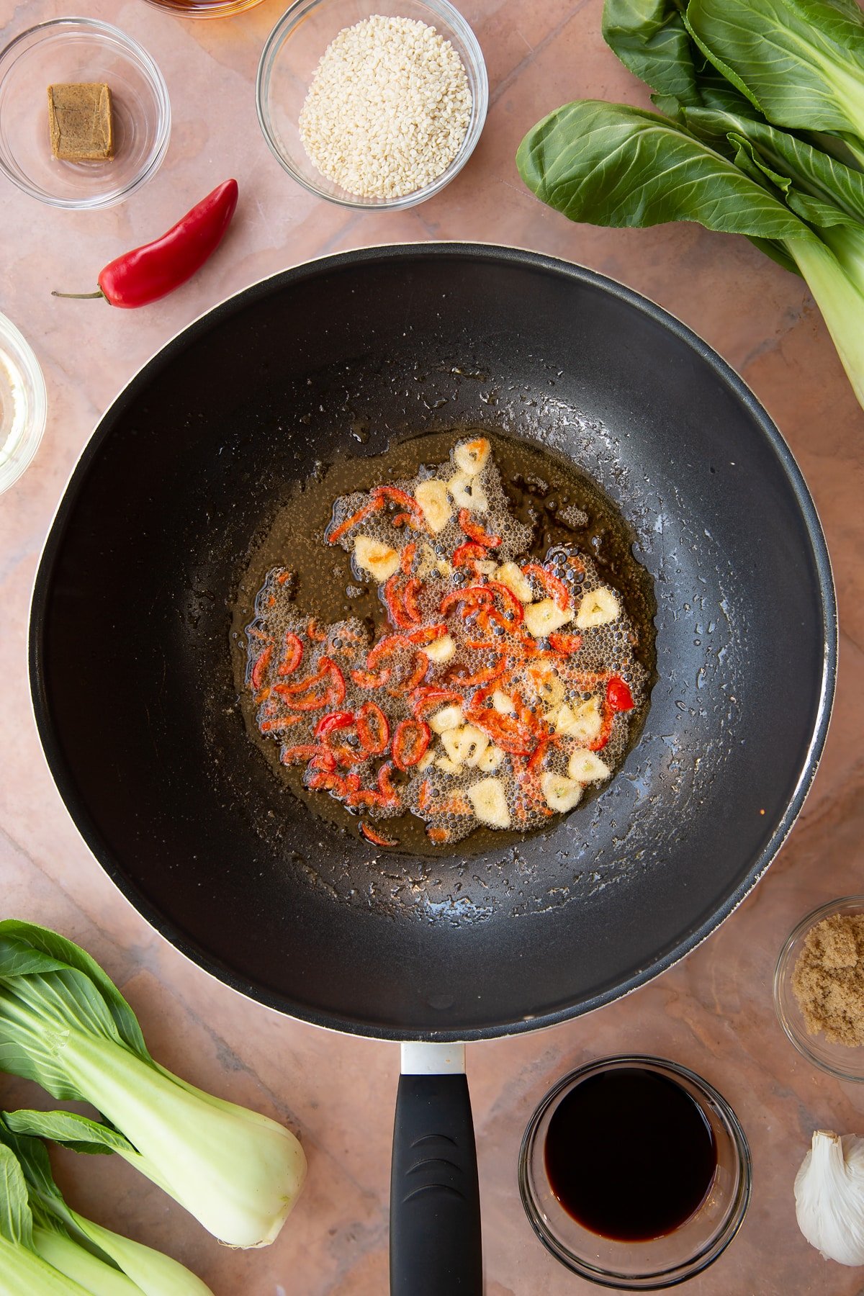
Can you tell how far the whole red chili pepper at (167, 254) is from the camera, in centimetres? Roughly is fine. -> 44
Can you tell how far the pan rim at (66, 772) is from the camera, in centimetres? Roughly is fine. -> 42
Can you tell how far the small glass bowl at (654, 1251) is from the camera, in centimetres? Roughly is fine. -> 46
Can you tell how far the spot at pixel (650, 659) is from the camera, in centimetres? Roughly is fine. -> 47
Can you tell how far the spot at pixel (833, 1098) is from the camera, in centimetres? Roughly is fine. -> 46
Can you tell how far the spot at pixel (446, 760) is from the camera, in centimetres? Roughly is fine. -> 47
